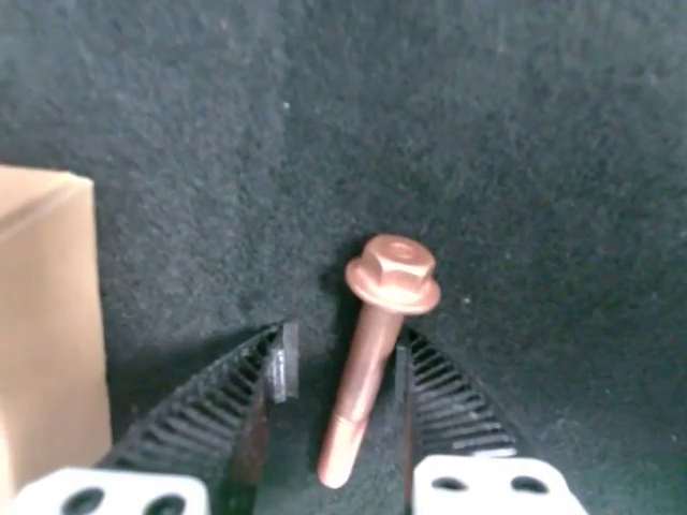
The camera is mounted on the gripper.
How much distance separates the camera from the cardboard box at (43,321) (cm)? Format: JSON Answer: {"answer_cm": 11}
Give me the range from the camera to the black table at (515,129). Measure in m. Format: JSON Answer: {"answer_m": 0.11}
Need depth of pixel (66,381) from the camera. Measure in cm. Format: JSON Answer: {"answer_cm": 12}
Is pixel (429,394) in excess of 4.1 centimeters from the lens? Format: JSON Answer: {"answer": true}
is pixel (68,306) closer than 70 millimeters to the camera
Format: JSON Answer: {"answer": false}
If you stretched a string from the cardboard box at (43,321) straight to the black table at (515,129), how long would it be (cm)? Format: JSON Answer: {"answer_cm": 12}
